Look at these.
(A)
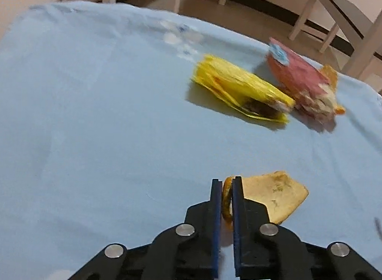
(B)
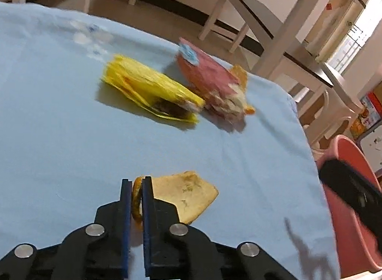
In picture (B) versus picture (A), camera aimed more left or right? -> right
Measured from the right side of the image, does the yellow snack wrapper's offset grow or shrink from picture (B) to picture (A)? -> shrink
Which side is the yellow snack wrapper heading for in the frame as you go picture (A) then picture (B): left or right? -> left
